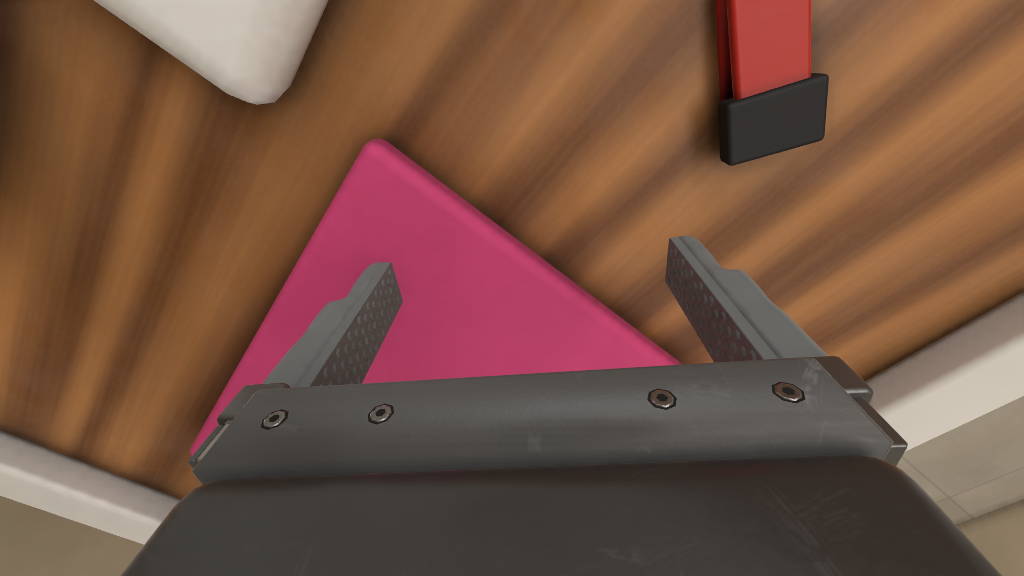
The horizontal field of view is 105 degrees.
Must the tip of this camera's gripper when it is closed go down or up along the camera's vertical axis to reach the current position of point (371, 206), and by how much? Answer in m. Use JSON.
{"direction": "up", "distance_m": 0.031}

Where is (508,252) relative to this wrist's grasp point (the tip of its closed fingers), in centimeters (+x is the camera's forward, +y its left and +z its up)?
(2.9, 0.8, 1.0)

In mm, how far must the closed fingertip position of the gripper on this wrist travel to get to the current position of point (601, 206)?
61

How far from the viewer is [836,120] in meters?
0.17

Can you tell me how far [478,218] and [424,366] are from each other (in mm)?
97

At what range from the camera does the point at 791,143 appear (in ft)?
0.54

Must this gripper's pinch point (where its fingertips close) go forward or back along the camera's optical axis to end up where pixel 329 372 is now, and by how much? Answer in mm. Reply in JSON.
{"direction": "back", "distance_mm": 53}

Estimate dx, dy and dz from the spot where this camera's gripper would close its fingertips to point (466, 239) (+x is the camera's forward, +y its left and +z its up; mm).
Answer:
(26, 29, 16)

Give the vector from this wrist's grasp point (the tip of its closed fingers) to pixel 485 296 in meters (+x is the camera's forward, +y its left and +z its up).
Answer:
(0.042, 0.021, -0.011)

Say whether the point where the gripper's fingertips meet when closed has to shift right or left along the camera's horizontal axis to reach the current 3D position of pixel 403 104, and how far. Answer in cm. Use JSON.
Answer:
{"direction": "left", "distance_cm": 5.5}

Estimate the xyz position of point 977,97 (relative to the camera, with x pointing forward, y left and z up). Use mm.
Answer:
(167, -197, 81)

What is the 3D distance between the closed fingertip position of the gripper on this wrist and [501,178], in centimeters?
5.6

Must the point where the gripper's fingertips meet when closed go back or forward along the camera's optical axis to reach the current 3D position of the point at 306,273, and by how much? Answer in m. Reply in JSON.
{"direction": "forward", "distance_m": 0.039}

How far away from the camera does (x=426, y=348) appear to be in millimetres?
225

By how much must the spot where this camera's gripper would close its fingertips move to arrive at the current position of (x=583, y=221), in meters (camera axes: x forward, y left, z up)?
(0.038, -0.030, 0.027)

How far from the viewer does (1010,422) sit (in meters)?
1.25

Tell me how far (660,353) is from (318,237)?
19.3cm

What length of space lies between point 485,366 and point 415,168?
4.55 inches

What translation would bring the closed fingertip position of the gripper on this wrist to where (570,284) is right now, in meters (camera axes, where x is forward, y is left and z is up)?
(0.044, -0.024, -0.005)

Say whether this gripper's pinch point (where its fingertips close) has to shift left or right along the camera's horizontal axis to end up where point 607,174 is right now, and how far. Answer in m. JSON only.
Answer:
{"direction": "right", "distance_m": 0.039}
